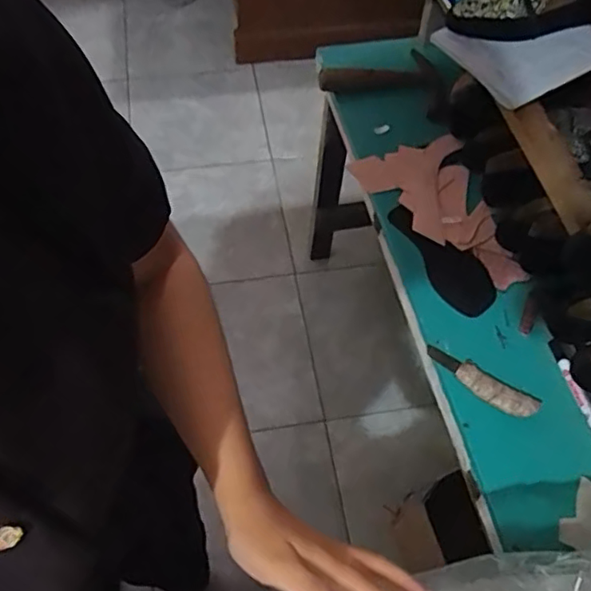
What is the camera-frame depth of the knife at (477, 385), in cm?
76.9
